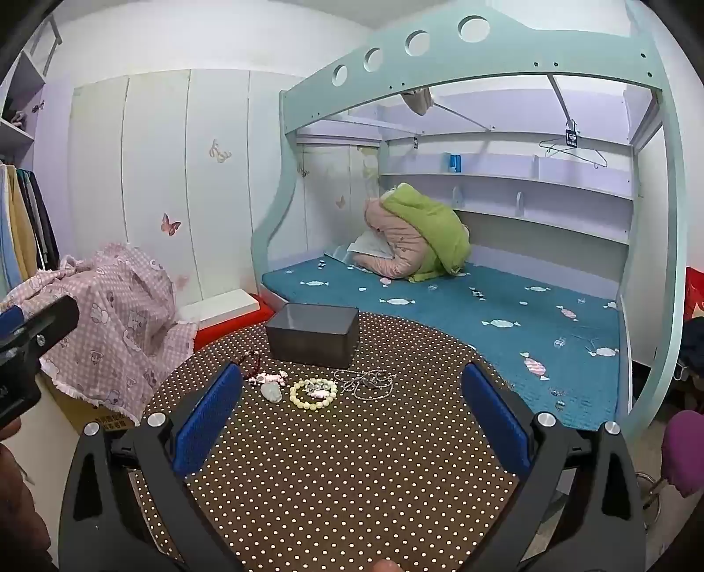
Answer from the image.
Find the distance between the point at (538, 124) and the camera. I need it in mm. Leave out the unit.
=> 1110
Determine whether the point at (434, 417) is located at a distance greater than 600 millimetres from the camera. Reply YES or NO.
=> NO
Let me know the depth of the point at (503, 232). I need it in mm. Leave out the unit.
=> 1544
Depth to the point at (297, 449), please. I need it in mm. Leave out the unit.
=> 281
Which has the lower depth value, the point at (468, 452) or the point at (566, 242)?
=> point at (468, 452)
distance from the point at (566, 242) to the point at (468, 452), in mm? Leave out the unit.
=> 1553
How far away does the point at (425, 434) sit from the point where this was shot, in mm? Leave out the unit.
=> 292
